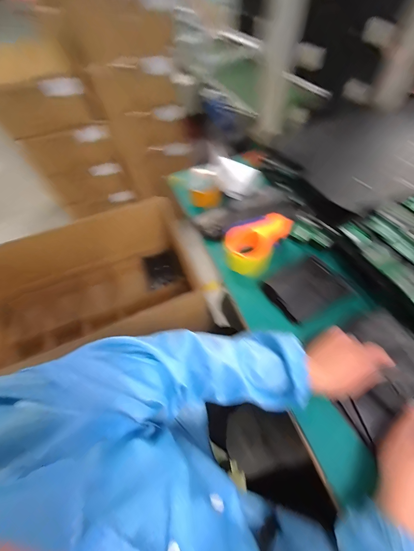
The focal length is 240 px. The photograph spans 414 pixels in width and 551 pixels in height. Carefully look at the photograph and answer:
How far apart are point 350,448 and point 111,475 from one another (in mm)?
352

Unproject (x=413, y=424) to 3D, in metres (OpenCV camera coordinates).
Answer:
(0.304, 0.219, 0.352)

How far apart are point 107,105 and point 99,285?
0.898m

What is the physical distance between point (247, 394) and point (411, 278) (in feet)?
1.184

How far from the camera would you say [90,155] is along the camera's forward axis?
1267 millimetres

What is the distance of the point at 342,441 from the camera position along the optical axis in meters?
0.382

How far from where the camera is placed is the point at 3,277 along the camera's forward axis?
782 mm

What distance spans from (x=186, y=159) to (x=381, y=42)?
1.451 m

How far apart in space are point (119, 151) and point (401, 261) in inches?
53.34

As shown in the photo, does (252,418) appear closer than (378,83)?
Yes

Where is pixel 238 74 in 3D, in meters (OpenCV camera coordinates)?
(0.171, -1.090, 1.296)

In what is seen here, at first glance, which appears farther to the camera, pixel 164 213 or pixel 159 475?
pixel 164 213

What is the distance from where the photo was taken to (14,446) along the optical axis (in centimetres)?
18.6

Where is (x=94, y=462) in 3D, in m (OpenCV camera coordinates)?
(-0.105, 0.176, 0.225)

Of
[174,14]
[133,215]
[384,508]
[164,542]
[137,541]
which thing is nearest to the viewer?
[137,541]

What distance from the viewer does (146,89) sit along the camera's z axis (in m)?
1.174

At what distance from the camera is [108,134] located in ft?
3.930

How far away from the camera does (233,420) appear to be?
954 millimetres

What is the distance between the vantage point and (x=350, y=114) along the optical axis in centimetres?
125.5

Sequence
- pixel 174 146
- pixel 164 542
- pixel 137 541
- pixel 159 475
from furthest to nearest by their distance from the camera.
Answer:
pixel 174 146, pixel 159 475, pixel 164 542, pixel 137 541

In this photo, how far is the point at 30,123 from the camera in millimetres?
1012

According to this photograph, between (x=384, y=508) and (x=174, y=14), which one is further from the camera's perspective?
(x=174, y=14)

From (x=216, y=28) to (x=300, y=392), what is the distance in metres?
2.189
